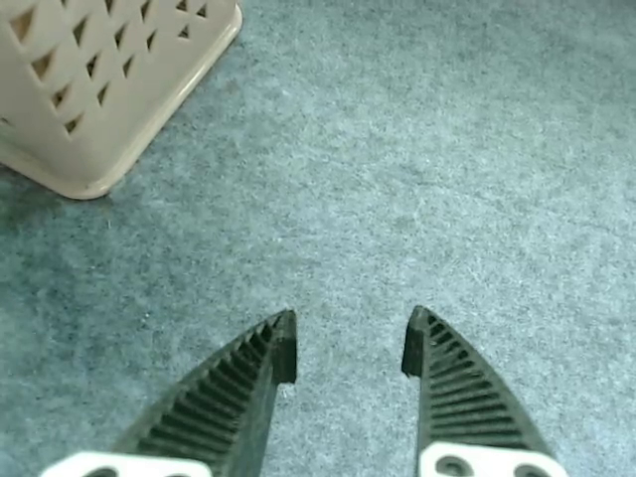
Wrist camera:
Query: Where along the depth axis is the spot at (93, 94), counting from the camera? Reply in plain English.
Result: The camera is 6.6 in from the spot at (93, 94).
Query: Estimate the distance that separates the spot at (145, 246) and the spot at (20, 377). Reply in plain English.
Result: It comes to 2.7 in.
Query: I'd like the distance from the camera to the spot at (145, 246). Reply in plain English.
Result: That's 7.9 in.
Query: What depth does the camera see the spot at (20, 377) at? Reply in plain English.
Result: The spot at (20, 377) sits about 6.9 in away.
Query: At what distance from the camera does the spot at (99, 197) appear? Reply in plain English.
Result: The spot at (99, 197) sits about 8.1 in away.
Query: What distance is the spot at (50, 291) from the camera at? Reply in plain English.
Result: The depth is 7.4 in.
